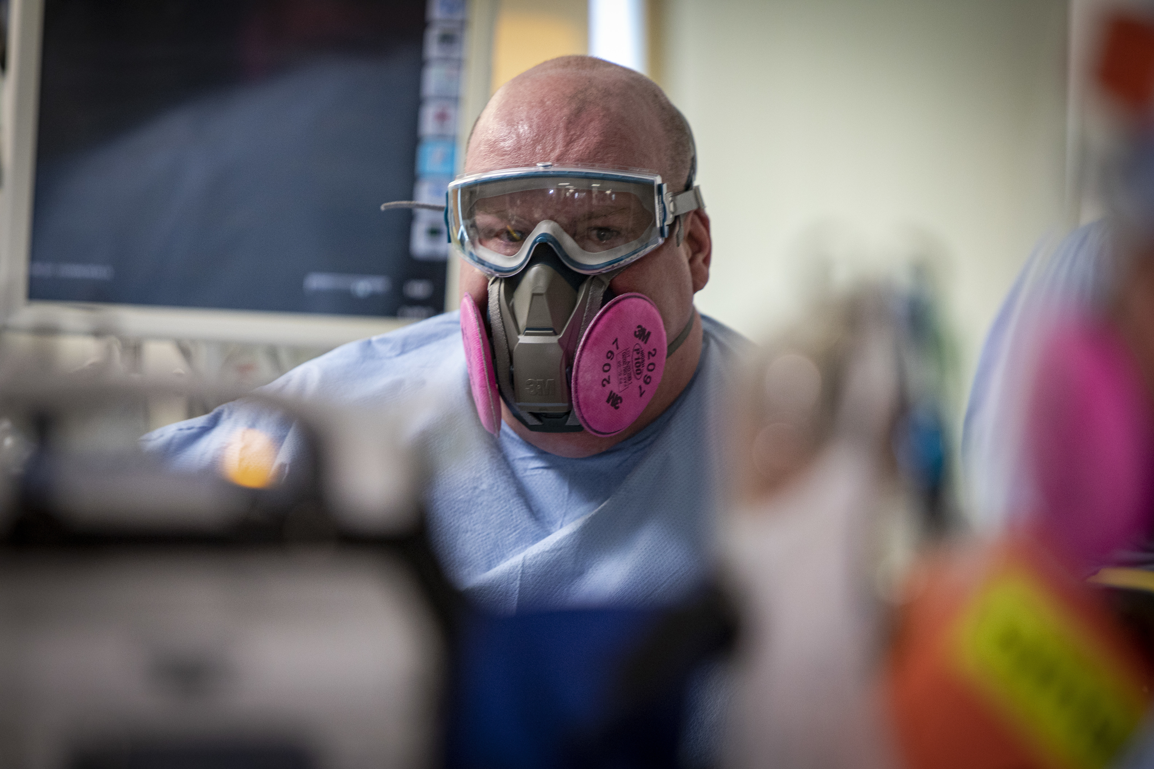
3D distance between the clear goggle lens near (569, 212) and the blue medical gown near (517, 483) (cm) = 20
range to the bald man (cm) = 74
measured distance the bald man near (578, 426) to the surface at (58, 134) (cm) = 70
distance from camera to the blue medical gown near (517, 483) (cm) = 76
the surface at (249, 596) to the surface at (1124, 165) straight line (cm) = 37
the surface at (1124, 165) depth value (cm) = 39
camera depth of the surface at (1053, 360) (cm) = 38
